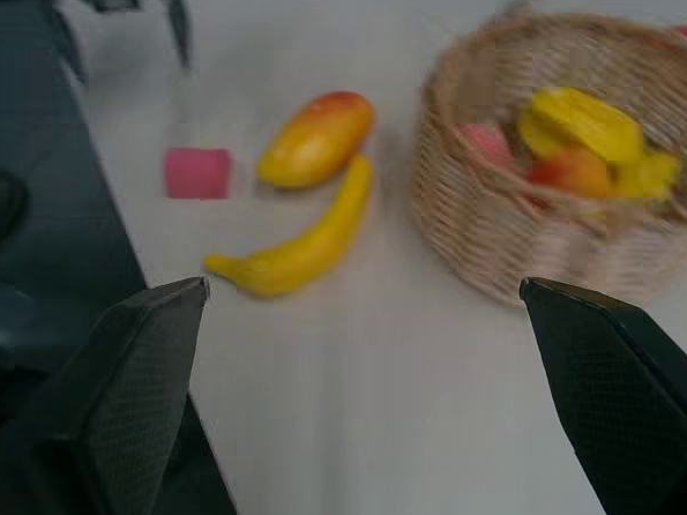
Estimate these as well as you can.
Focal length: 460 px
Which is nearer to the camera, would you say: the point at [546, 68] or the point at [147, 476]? The point at [147, 476].
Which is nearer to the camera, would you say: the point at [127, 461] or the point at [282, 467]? The point at [127, 461].
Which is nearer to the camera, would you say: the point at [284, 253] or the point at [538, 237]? The point at [538, 237].
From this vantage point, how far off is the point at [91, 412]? 5.6 cm.
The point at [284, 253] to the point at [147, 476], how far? 23.7 cm.
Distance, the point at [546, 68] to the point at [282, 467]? 35.1 cm.
